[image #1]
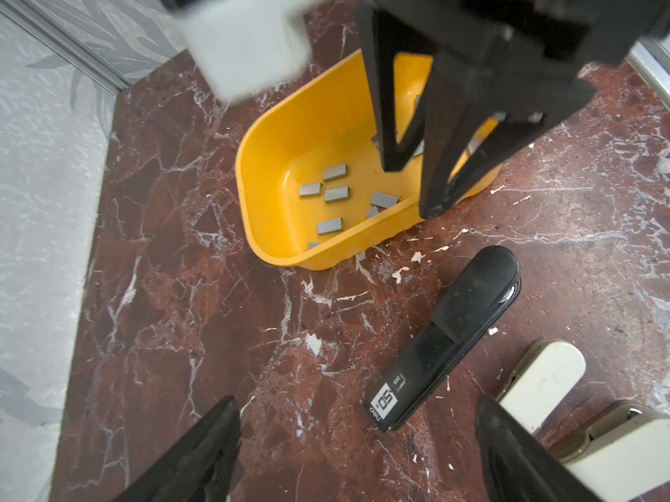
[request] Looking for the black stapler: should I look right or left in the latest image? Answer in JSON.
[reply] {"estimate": "right"}
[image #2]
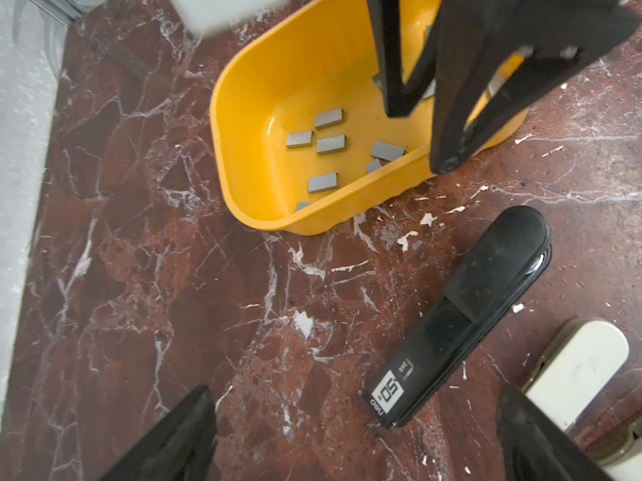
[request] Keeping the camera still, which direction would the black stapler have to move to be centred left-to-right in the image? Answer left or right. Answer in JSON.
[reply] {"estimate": "left"}
